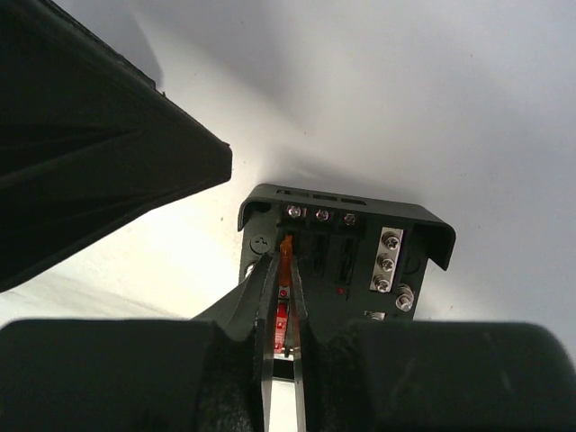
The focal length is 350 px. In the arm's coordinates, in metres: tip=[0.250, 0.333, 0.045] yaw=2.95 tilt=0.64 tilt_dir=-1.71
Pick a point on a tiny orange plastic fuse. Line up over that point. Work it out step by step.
Tiny orange plastic fuse: at (286, 243)
Where the gripper would land: (277, 260)
Gap right in the picture ~ 0.004 m
Gap up in the picture ~ 0.008 m
Picture right, in the arm's axes = (cos(yaw), sin(yaw)) = (cos(2.95), sin(2.95)) = (-0.982, 0.190)
Picture up, in the arm's axes = (-sin(yaw), cos(yaw)) = (-0.190, -0.982)
Move = gap right * picture right + gap up * picture up = 0.004 * (-0.982, 0.190) + 0.008 * (-0.190, -0.982) = (-0.005, -0.007) m
Target = tip + move = (0.250, 0.333) + (-0.005, -0.007) = (0.245, 0.326) m
Length of the move = sqrt((-0.005)**2 + (-0.007)**2) = 0.009 m
Lined up to begin with (within 0.02 m)? 0.009 < 0.02, so yes
